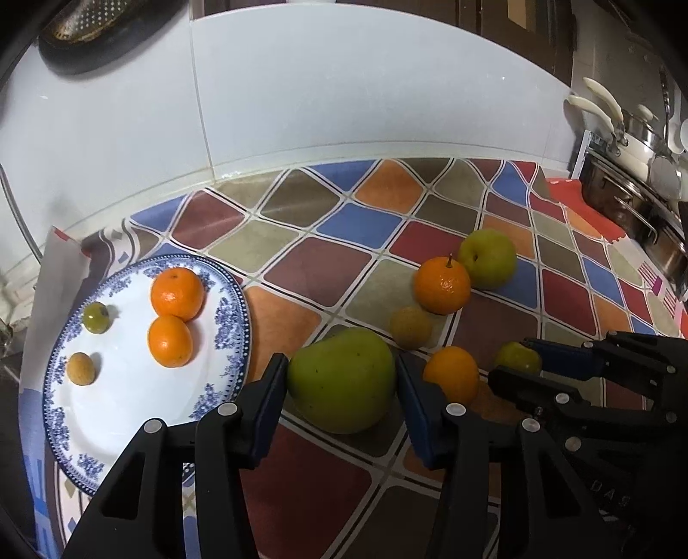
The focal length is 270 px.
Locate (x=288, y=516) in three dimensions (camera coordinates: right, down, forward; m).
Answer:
(-0.026, 0.110, 0.093)

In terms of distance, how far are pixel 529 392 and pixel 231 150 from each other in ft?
1.102

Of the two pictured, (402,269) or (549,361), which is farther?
(402,269)

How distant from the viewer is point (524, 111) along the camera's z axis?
29.0cm

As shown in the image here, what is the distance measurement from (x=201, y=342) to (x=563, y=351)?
22.8cm

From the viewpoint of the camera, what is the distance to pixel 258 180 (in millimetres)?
260

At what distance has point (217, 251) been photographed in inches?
9.29

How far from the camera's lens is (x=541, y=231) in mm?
269

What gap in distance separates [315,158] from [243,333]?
22.5 centimetres

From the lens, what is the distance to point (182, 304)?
0.159 metres

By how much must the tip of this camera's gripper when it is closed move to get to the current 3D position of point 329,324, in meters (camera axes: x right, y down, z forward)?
(-0.008, -0.013, 0.047)

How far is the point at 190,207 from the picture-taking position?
0.807 ft

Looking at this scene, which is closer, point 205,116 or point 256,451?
point 256,451

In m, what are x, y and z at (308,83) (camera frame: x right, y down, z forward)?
(-0.035, -0.227, 0.220)

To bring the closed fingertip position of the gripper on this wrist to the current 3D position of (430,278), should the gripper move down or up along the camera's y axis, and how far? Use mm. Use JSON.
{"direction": "up", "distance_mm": 44}

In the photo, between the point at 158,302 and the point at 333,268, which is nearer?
the point at 158,302

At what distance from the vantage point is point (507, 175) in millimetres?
328

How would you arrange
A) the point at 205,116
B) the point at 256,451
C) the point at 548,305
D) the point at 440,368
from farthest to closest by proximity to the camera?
the point at 205,116 > the point at 548,305 > the point at 440,368 > the point at 256,451

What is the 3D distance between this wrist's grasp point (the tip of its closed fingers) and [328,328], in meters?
0.046

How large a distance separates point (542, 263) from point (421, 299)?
17.2 centimetres

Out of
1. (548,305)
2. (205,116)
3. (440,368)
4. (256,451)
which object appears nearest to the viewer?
(256,451)

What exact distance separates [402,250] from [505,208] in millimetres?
205

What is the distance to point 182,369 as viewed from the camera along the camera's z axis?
14.6cm

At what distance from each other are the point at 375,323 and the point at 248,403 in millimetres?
111

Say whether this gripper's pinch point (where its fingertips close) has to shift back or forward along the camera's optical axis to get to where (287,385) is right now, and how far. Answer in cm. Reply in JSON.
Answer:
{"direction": "back", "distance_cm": 2.1}

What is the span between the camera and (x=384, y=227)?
10.20 inches

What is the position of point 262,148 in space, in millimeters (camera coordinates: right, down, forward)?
(-89, -164, 260)
